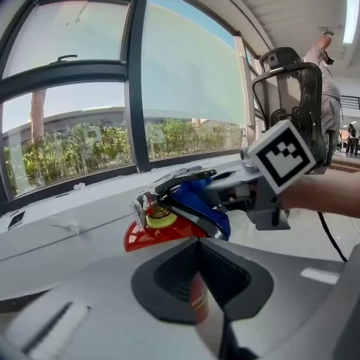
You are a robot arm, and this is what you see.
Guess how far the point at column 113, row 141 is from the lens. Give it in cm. 67.7 cm.
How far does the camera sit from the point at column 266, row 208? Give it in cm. It's 12.9 cm away.
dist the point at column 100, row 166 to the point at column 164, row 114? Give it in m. Around 0.564 m.
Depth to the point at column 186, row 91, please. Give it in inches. Maybe 34.2 in.
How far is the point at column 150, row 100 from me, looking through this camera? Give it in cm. It's 72.9 cm away.
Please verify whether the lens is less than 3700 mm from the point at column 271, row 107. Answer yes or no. yes
